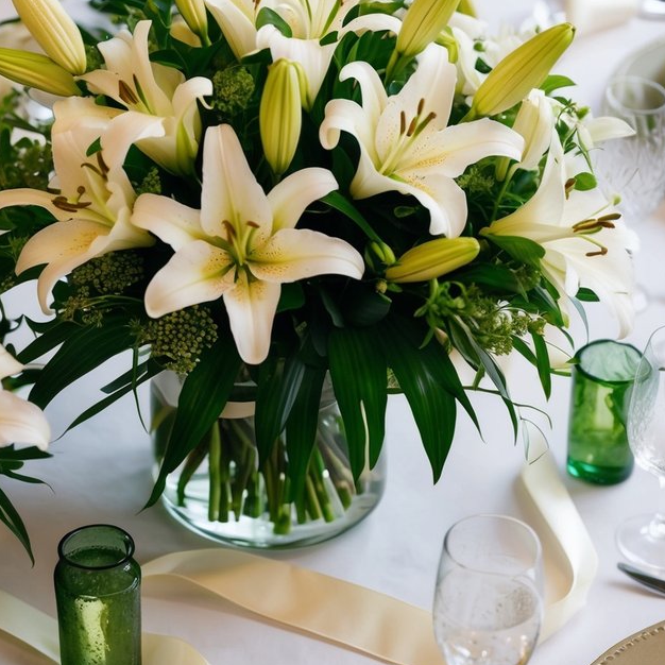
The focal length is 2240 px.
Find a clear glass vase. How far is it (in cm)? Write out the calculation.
Pixel: (265, 487)
Opposite edges: (154, 448), (373, 505)
Size in the image = sqrt((373 - 154)^2 + (505 - 448)^2) = 226 px
Physical size ≈ 15.7 cm
Distance = focal length * physical size / size in the image = 2240 * 15.7 / 226 = 155.6 cm
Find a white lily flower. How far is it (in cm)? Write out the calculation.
Pixel: (240, 243)
Opposite edges: (152, 279), (343, 240)
Size in the image = sqrt((343 - 152)^2 + (279 - 240)^2) = 195 px
Physical size ≈ 12.0 cm
Distance = focal length * physical size / size in the image = 2240 * 12.0 / 195 = 137.8 cm
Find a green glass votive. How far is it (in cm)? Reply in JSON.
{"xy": [100, 623], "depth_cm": 141.0}
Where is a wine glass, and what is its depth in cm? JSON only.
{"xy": [490, 626], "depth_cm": 136.1}
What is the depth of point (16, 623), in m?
1.511
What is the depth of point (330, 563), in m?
1.567
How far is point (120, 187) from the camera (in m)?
1.396
